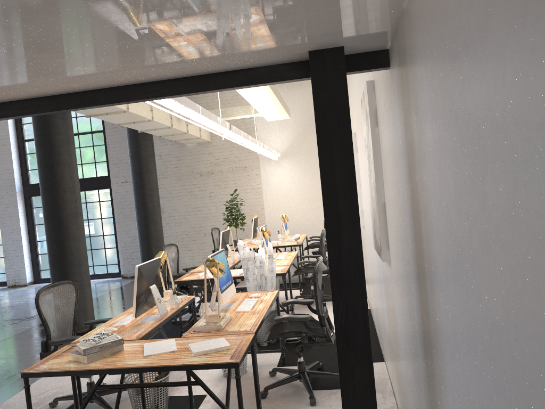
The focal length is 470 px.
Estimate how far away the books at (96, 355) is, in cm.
309.2
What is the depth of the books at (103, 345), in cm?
308.8
